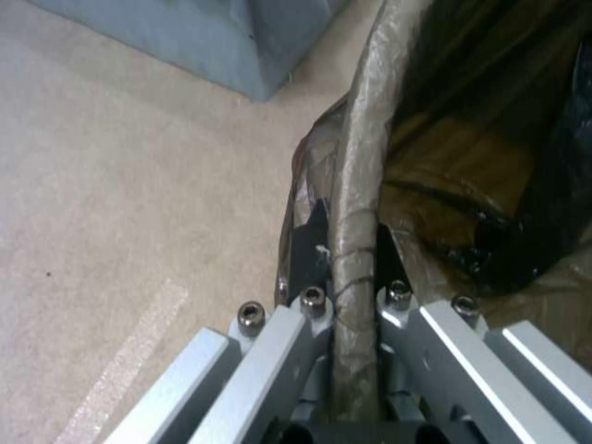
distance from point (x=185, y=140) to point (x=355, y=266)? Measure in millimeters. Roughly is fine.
588 mm
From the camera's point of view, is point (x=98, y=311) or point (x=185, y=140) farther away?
point (x=185, y=140)
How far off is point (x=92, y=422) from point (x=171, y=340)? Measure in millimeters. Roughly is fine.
115 mm
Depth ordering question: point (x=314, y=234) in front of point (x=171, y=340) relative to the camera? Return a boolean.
true
